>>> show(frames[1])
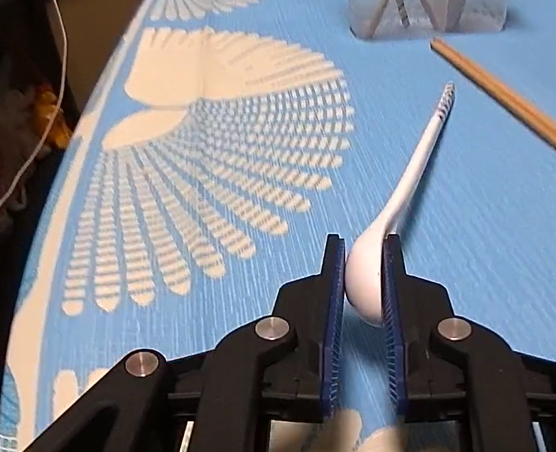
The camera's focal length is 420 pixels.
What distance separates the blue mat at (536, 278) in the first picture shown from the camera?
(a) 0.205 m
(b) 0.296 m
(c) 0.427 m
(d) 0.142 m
d

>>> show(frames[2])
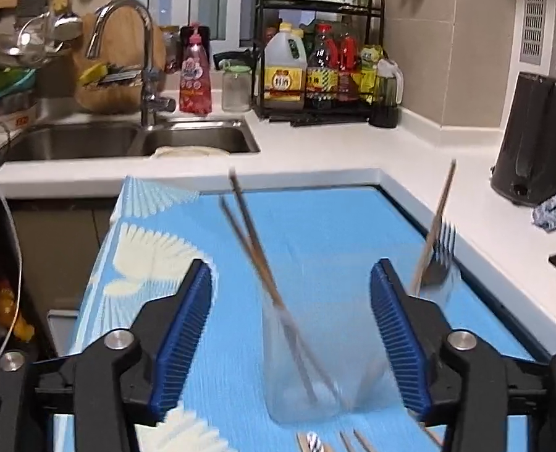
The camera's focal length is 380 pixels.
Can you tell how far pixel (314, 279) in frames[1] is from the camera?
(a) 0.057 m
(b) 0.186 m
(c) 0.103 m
c

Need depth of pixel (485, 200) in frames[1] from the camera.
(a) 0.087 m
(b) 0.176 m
b

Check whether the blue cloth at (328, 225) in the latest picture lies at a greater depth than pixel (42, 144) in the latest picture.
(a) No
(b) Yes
a

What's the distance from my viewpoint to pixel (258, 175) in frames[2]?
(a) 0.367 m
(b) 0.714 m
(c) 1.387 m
b

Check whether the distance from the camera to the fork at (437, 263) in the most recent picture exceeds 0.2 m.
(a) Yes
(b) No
a

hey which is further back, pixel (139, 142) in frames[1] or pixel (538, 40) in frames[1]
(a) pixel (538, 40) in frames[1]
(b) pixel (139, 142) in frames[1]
a

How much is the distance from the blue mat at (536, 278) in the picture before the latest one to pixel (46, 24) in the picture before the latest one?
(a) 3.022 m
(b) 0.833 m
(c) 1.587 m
b

